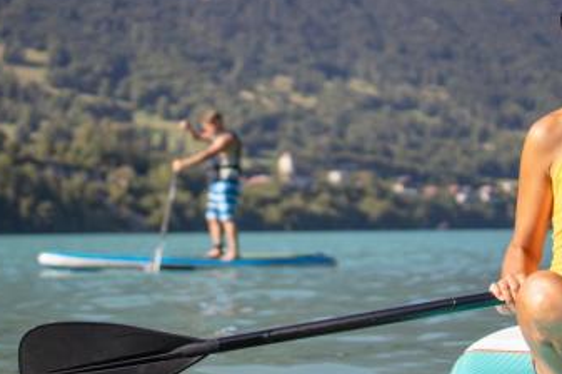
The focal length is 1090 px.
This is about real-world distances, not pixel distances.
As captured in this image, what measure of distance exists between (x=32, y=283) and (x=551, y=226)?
11.4m

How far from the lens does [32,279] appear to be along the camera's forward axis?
1599cm

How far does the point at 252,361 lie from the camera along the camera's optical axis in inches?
273

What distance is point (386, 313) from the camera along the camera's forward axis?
433 cm

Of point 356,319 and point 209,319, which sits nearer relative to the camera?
point 356,319

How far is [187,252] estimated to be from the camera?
103 feet

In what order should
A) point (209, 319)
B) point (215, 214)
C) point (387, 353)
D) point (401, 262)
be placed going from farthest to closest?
point (401, 262)
point (215, 214)
point (209, 319)
point (387, 353)

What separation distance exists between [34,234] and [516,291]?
247 feet

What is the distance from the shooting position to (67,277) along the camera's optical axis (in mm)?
16198

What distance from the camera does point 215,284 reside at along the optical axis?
13.8 metres

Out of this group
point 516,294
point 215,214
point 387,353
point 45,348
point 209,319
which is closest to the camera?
point 516,294

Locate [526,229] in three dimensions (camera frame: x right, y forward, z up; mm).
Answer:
(977, 4355, -170)

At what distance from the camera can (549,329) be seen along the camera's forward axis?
148 inches

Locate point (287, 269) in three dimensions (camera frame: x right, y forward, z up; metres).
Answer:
(0.11, 17.92, -1.36)

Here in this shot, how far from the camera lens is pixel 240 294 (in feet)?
39.9

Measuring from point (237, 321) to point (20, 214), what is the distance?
6984 cm

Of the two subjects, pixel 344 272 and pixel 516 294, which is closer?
pixel 516 294

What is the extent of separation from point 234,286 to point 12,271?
21.7ft

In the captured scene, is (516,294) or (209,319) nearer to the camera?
(516,294)

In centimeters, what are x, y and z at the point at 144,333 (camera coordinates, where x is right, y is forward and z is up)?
(-62, 493, -67)

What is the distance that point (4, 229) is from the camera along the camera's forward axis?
7560 cm

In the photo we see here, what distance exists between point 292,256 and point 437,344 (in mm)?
10408

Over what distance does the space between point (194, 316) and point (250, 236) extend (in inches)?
2756
